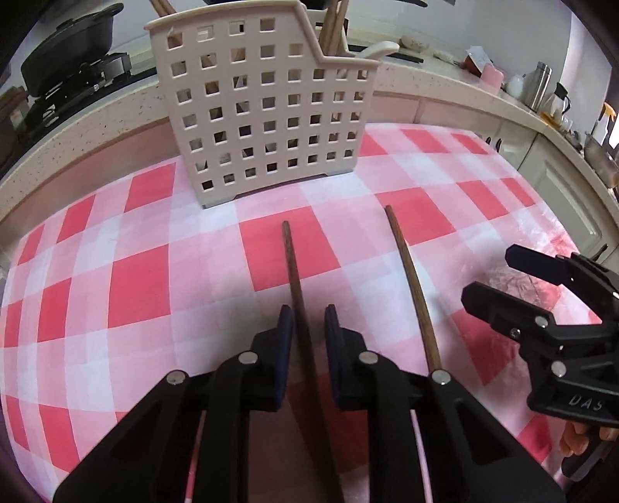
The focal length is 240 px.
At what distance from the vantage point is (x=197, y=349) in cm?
11.7

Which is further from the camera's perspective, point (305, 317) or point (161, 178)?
point (161, 178)

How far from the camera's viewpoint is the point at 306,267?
5.95 inches

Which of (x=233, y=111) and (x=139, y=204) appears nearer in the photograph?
(x=233, y=111)

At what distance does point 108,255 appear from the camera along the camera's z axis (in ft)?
0.49

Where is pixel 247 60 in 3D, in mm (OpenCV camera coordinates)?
(-34, -109, 98)

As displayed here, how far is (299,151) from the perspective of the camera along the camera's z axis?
0.17 m

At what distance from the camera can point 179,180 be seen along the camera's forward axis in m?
0.20

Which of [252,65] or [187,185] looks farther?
[187,185]

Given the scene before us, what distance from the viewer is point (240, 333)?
0.12 metres

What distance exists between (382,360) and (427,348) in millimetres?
67

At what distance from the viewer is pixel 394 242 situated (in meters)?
0.17

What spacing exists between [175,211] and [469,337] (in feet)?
0.79

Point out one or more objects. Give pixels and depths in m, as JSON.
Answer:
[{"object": "checked tabletop", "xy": [135, 283], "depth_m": 0.137}, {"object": "brown chopstick", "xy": [291, 267], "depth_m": 0.151}]

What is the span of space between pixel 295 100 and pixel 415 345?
172 mm

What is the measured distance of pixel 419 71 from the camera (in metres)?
0.20

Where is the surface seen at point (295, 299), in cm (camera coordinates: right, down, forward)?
(-0.8, 2.6, 13.8)

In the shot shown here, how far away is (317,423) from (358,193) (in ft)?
0.56
